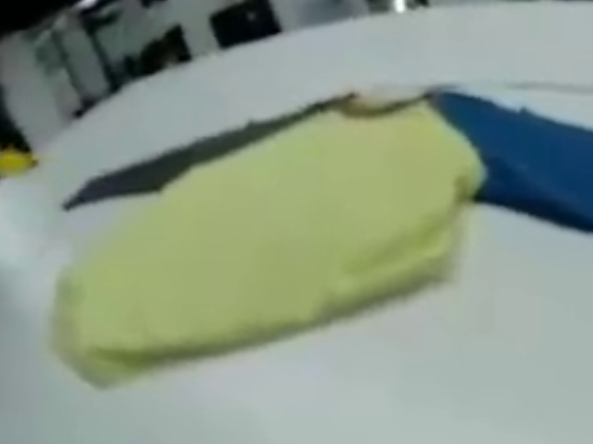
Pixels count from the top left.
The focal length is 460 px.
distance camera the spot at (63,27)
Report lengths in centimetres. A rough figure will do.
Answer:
534cm.
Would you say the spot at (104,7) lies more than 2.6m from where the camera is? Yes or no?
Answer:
Yes
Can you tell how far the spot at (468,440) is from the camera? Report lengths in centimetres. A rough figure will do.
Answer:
The depth is 16cm.
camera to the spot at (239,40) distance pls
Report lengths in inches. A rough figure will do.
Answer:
109in from the camera.
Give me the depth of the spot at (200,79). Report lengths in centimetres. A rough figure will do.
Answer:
Approximately 115cm.
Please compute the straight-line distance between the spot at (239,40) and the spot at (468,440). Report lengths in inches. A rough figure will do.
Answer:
About 115in apart.
